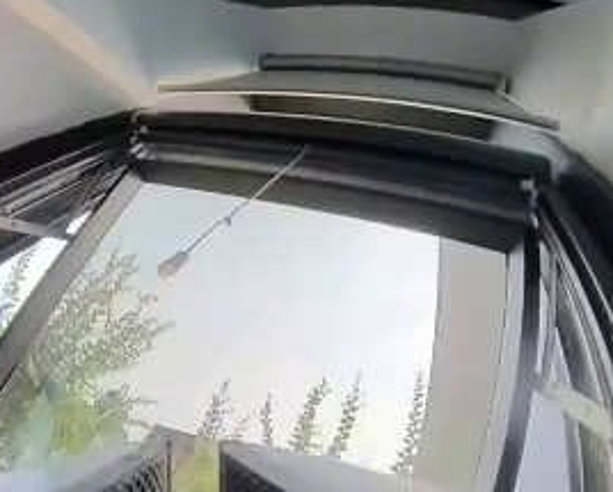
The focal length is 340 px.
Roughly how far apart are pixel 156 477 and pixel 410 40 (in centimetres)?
119.2

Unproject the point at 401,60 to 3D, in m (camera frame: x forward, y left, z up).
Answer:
(1.025, -0.304, 0.546)

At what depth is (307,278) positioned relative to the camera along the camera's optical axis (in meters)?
0.48

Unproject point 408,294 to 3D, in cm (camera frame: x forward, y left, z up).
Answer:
(46.7, -13.4, -6.1)

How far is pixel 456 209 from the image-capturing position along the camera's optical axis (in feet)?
1.63

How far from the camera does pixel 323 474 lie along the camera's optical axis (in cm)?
7.7

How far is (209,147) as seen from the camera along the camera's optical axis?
1.855 ft

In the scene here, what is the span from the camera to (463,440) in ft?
1.17

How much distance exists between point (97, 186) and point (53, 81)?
19.7cm

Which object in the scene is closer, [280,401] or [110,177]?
[280,401]

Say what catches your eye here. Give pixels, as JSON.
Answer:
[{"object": "thin pull cord", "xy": [250, 200]}]

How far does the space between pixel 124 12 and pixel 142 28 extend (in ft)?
0.19

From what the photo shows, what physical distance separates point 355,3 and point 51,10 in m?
0.97

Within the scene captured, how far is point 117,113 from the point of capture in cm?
58.1

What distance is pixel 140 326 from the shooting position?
0.44 metres

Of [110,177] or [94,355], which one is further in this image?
[110,177]

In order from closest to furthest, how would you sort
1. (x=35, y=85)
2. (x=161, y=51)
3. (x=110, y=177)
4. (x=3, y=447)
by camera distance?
(x=3, y=447)
(x=35, y=85)
(x=110, y=177)
(x=161, y=51)

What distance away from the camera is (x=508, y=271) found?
1.545ft
